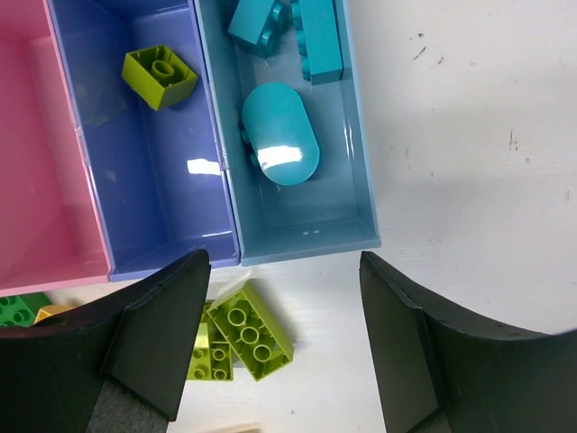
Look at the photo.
Input: quick check: the spot at pixel [321, 354] or the spot at pixel [233, 48] closer to cam? Reply in plain English.
Output: Closer: the spot at pixel [233, 48]
Input: Is the gap between the camera and the spot at pixel [160, 227] smaller than 40 centimetres? (yes/no)
Output: Yes.
Input: The spot at pixel [140, 70] vs the spot at pixel [265, 200], which is nearer the lens? Reply in plain English.
Output: The closer one is the spot at pixel [140, 70].
Input: Give the 3D distance separating the spot at pixel [321, 354] and the spot at pixel [265, 200]. Give it in cm. Reply in plain English.
Output: ~12.5 centimetres
Input: Could you work out the distance between the spot at pixel [140, 70] and the spot at pixel [337, 167]? Give it in cm. Reply in plain English.
Output: roughly 13.9 centimetres
Input: Has the spot at pixel [396, 161] got more than 20 centimetres of space between it and the camera? (yes/no)
Output: Yes.
Input: Where along the depth axis is the spot at pixel [337, 167], counting from the camera? Give it in cm. Reply in plain English.
Output: Estimated at 24.6 centimetres.
